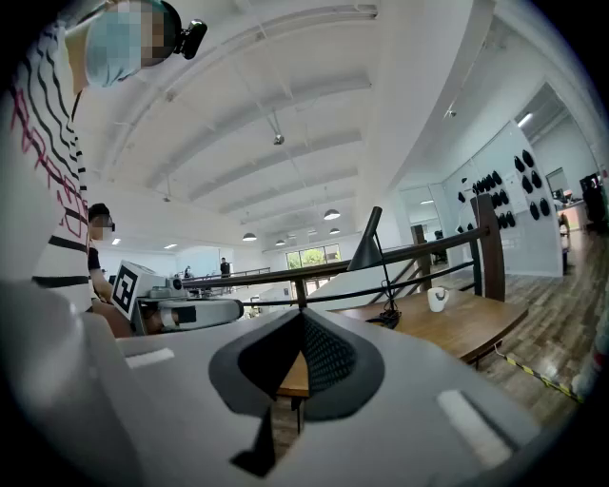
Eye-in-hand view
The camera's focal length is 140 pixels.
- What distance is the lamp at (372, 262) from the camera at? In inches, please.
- Around 22.2 inches.
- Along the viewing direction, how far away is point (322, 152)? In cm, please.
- Around 361.3 centimetres.
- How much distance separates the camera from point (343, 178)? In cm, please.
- Around 465.6 centimetres.
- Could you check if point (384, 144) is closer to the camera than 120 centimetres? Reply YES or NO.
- NO.
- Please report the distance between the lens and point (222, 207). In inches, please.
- Around 207.6 inches.
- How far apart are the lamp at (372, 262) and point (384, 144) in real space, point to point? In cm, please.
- Around 277.7 centimetres.
